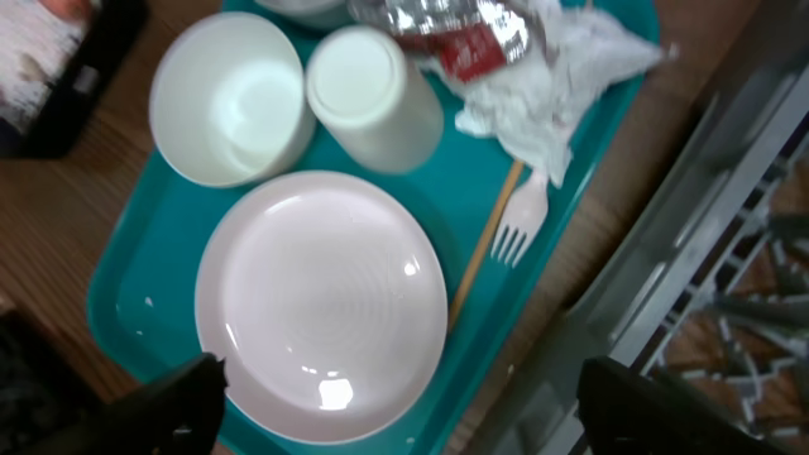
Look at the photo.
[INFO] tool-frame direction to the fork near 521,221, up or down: down
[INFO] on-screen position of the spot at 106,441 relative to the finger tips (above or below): below
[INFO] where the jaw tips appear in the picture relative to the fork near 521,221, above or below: below
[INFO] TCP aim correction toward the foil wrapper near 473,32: right: 4.0 cm and up: 7.5 cm
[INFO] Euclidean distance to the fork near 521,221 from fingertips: 19.1 cm
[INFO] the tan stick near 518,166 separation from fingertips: 20.8 cm
